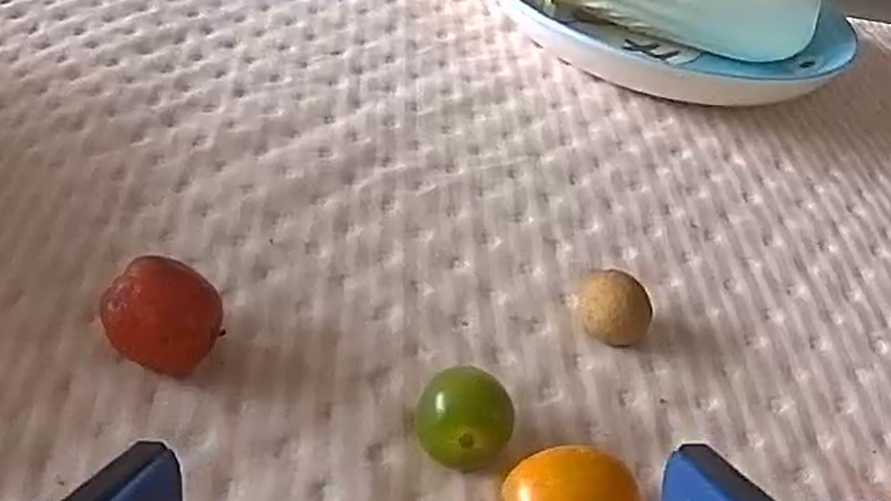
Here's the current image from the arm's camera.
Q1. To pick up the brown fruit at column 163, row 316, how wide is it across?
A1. Roughly 3.3 centimetres

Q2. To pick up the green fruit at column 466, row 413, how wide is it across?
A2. Roughly 2.6 centimetres

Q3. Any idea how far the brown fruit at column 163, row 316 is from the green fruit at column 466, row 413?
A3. Roughly 8.6 centimetres

